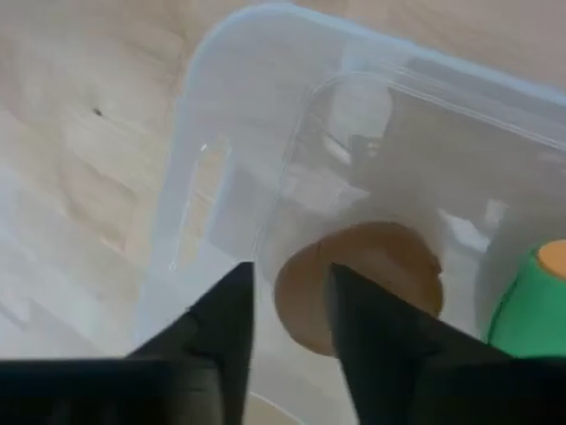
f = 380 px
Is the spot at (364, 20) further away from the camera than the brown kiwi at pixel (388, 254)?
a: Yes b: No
a
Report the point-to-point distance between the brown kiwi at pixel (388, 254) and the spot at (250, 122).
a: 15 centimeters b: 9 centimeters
b
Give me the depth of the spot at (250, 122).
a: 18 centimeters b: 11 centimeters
a
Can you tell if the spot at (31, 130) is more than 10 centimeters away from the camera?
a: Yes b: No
a
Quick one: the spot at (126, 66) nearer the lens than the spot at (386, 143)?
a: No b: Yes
a
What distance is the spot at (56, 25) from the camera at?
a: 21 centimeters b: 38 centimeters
a
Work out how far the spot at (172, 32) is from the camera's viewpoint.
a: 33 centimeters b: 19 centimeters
b
